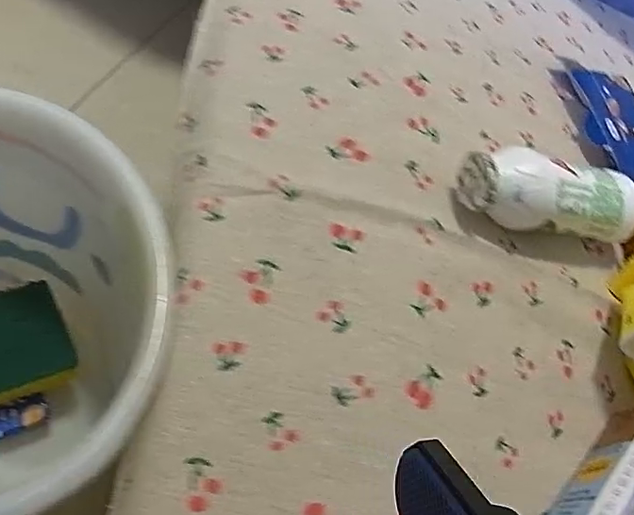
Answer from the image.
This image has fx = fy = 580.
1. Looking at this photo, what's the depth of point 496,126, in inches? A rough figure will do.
12 in or so.
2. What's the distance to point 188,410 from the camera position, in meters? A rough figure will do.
0.19 m or so.
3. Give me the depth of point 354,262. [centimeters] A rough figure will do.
Around 23 cm.
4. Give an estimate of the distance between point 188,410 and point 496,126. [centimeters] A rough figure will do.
I get 23 cm.
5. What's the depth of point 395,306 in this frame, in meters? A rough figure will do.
It's roughly 0.23 m from the lens.
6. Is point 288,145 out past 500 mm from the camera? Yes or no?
No.
